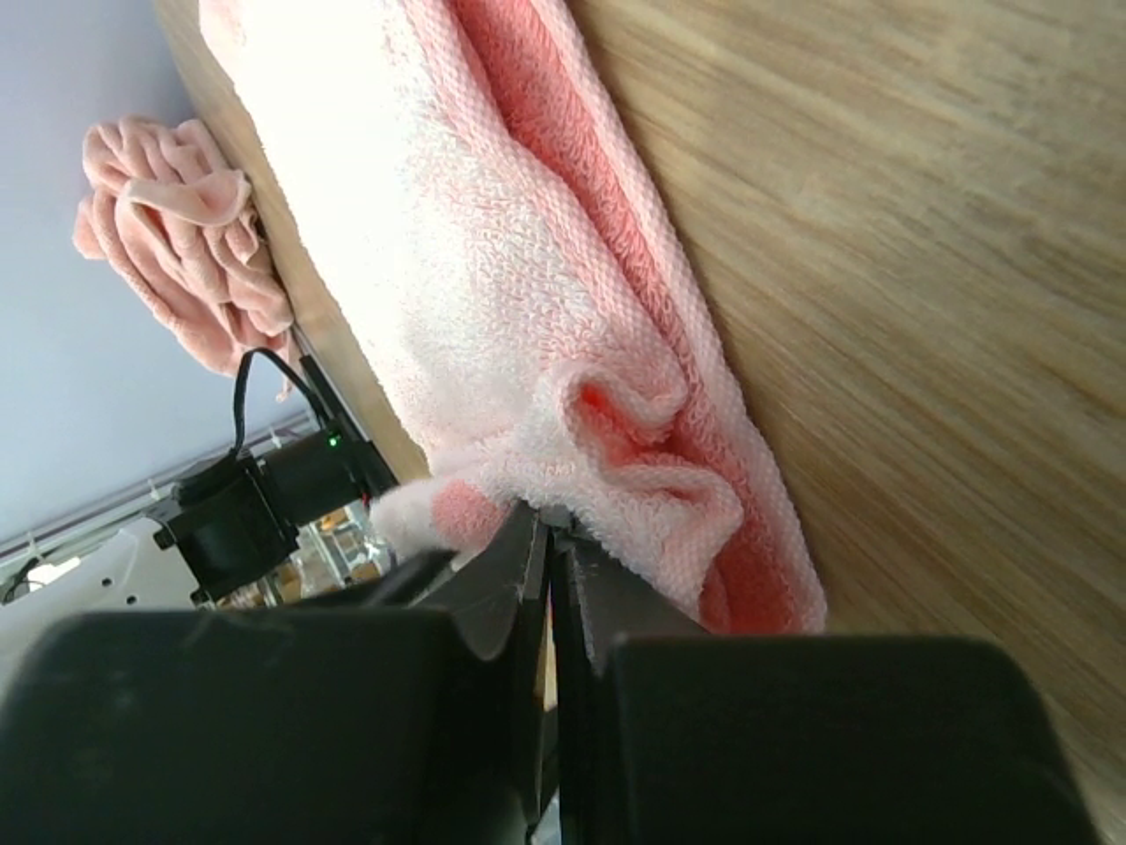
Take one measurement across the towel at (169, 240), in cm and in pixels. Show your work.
Physical size ≈ 20.8 cm
Edges: (129, 118), (213, 370)
Size in the image = sqrt((213 - 129)^2 + (370 - 118)^2) = 266 px
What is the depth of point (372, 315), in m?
0.184
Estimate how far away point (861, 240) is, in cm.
7.4
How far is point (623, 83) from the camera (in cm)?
9.5
